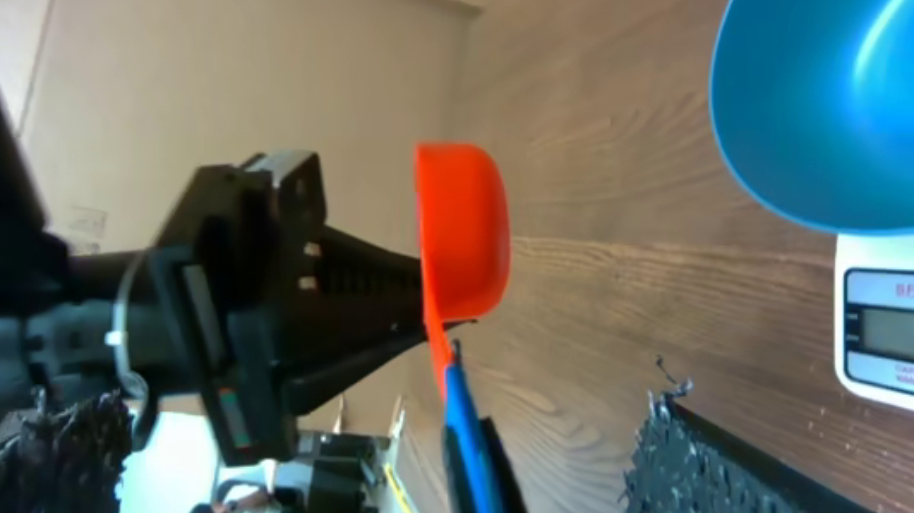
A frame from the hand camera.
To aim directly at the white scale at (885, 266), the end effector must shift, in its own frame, down.
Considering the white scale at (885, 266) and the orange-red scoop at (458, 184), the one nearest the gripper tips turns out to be the orange-red scoop.
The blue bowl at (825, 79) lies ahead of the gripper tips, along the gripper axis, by 8 inches.
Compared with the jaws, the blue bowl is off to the right.
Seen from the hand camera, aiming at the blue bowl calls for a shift up.
